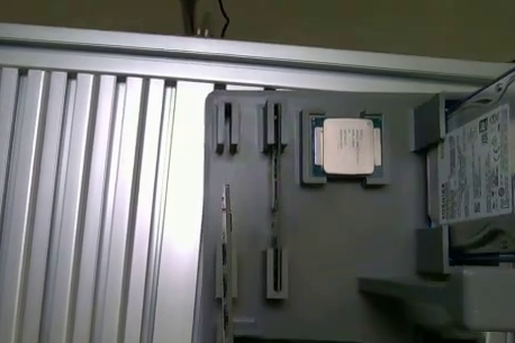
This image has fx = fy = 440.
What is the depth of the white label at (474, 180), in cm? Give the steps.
True span ≈ 6.1 cm
Edges: (472, 121), (476, 219)
Apparent span = √((476 - 472)² + (219 - 121)²) = 98 px
Depth = focal length · true span / apparent span = 440 · 6.1 / 98 = 27.4 cm
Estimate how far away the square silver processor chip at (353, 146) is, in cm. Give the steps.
True span ≈ 4.4 cm
Edges: (321, 146), (379, 146)
Apparent span = 379 - 321 = 58 px
Depth = focal length · true span / apparent span = 440 · 4.4 / 58 = 33.4 cm
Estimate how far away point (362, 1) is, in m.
1.210
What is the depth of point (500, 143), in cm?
24.6
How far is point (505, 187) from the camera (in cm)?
24.3
